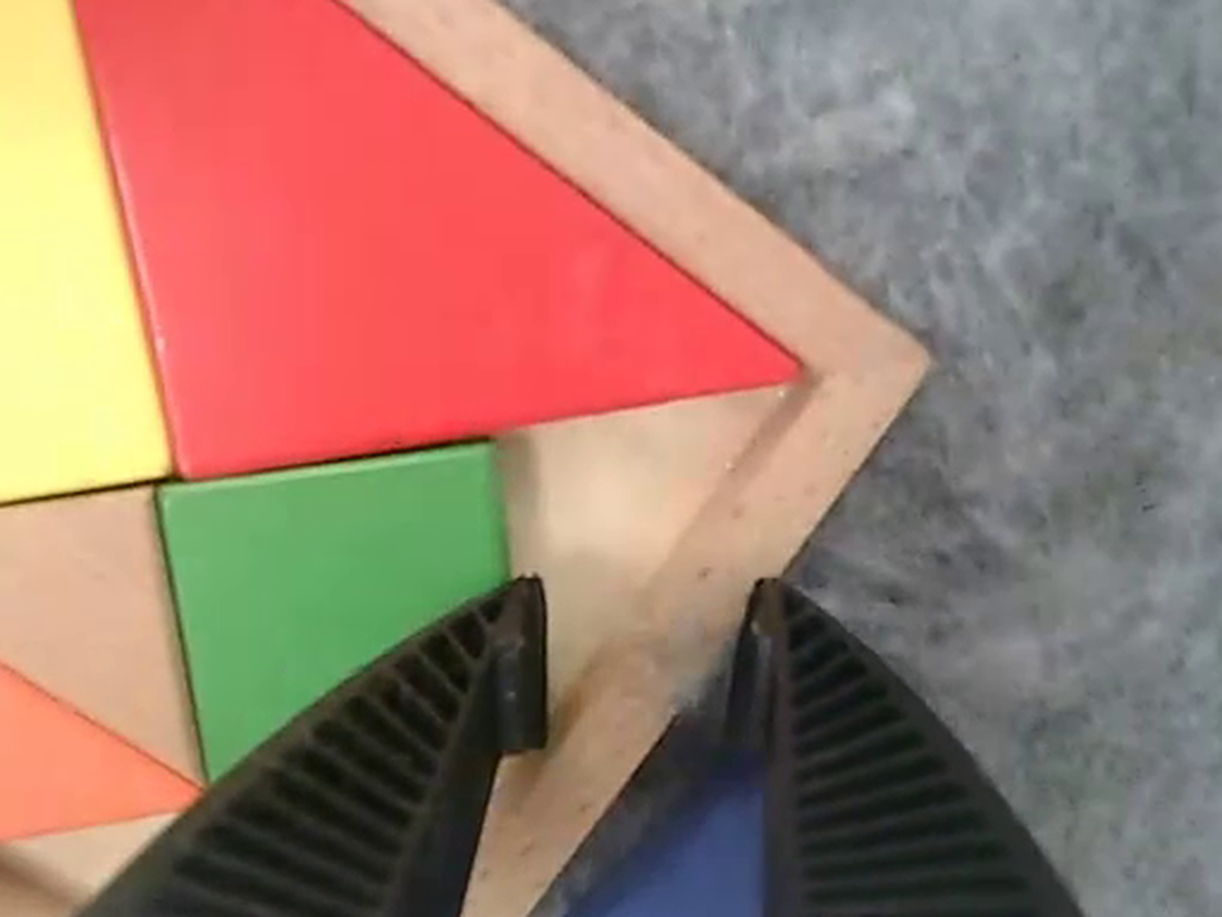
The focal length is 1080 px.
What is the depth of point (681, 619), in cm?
12.8
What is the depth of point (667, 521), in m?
0.132
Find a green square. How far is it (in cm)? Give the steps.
Location: (328, 588)
Opposite edges: (181, 634), (510, 575)
Size in pixels = √((510 - 181)² + (634 - 575)²) = 334 px
Real size ≈ 3.6 cm
Depth = focal length · real size / size in pixels = 1080 · 3.6 / 334 = 11.6 cm
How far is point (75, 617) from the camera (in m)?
0.117
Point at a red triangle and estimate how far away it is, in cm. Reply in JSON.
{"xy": [375, 230], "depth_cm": 11.5}
